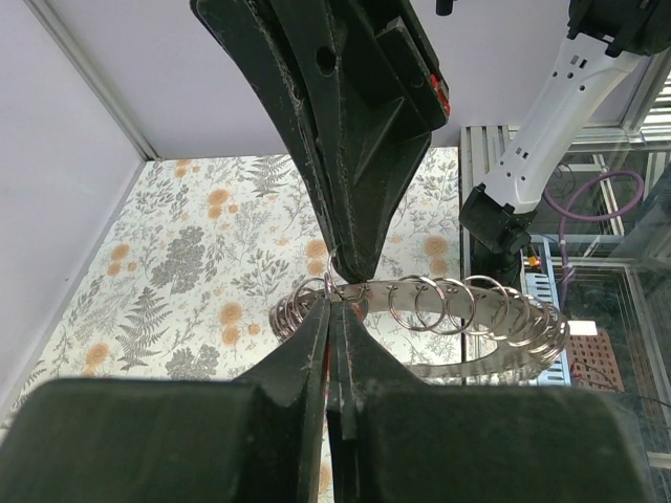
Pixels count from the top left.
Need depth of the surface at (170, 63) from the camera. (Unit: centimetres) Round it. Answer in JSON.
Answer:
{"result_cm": 79}
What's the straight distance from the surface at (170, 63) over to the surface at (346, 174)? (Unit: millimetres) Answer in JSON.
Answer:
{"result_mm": 795}
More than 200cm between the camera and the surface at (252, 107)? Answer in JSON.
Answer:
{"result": false}
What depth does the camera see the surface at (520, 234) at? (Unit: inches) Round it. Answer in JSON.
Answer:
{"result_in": 20}
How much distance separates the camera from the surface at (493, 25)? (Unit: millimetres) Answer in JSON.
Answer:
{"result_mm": 654}
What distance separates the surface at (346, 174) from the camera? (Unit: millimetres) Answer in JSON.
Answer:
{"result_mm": 150}
